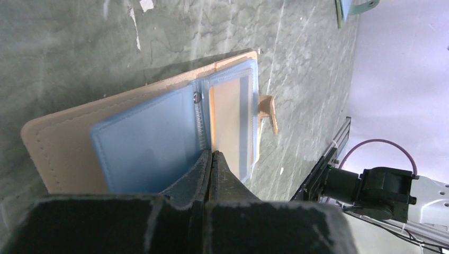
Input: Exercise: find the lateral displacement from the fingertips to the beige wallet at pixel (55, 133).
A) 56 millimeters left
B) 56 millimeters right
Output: A) 56 millimeters left
